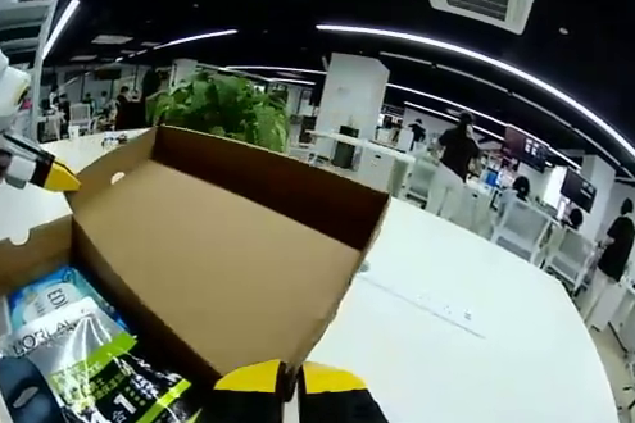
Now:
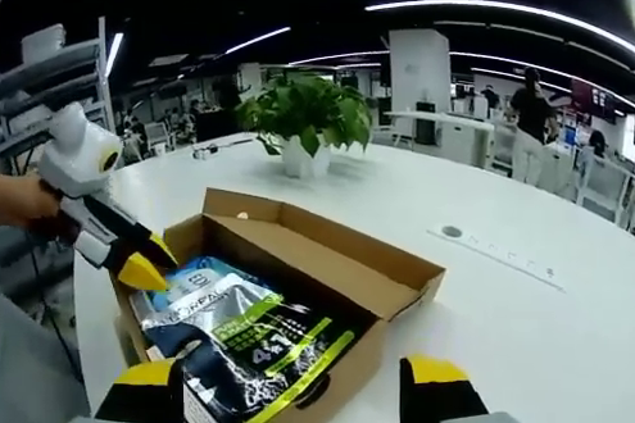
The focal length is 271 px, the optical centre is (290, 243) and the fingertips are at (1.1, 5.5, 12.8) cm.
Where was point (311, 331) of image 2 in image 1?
[163, 396]
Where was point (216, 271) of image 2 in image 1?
[77, 288]
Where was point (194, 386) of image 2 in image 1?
out of view
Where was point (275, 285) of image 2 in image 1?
[128, 322]
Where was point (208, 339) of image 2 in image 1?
[46, 387]
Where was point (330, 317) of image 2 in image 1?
[187, 380]
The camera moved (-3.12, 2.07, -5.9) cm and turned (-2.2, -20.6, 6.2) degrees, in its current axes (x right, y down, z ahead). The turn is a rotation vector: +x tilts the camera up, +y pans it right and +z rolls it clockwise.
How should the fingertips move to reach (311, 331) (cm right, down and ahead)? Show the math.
Same point in image 1: (163, 396)
Lens distortion: too large to triangulate
Depth by eye ≈ 20.7 cm
Right of the camera ≈ 1.7 cm
Down from the camera ≈ 7.0 cm
Offset = (right, down, depth) - fingertips = (1.7, 7.0, 20.7) - (1.1, 5.5, 12.8) = (0.6, 1.5, 7.9) cm
If I closed now, would that point be between the fingertips? no
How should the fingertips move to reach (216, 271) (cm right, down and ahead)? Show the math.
Same point in image 1: (77, 288)
Lens distortion: too large to triangulate
Depth by eye ≈ 33.7 cm
Right of the camera ≈ -9.5 cm
Down from the camera ≈ 3.5 cm
Offset = (right, down, depth) - fingertips = (-9.5, 3.5, 33.7) - (1.1, 5.5, 12.8) = (-10.6, -2.0, 20.9) cm
If I closed now, would that point be between the fingertips? no
